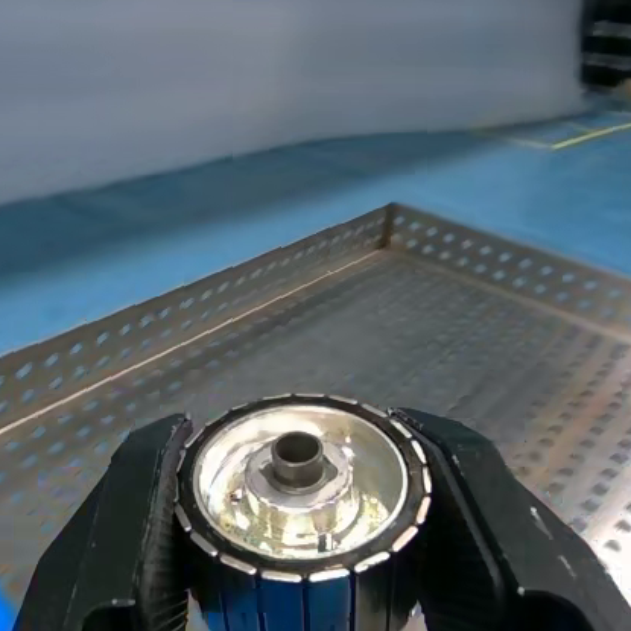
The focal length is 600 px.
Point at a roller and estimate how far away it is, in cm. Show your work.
Pixel: (297, 490)
Edge pixels: (186, 533), (423, 533)
Size in the image = 423 - 186 = 237 px
Real size ~ 2.9 cm
Depth = focal length * real size / size in the image = 600 * 2.9 / 237 = 7.3 cm
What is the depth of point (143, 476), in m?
0.076
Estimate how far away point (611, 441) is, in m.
0.314
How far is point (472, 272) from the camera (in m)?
0.456
